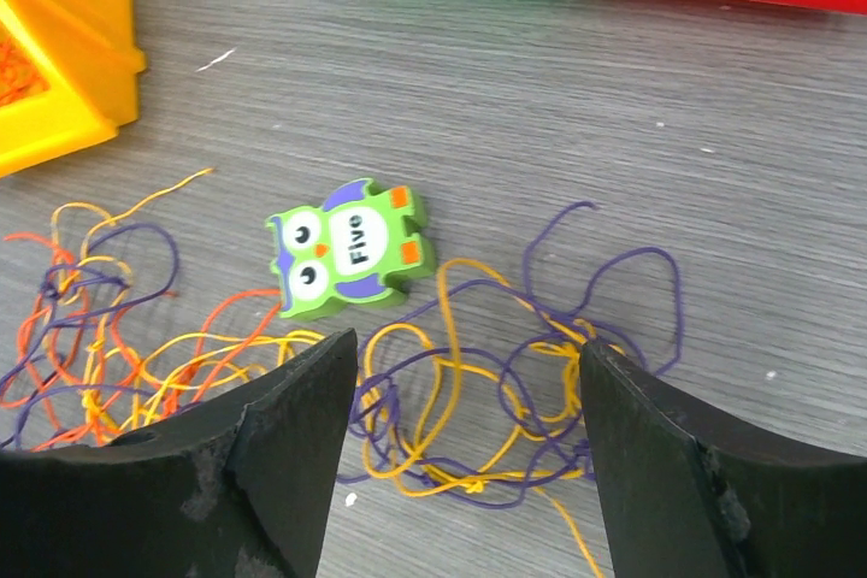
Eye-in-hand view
1. Does hugging the right side of the frame give more or less clearance from the orange bin @ (x=53, y=57) than hugging the left side?
A. less
B. more
B. more
2. Splitting the photo down the middle, which half would be wrong to throw away if the part of the orange bin @ (x=53, y=57) is needed, right or left?
A. left
B. right
A. left
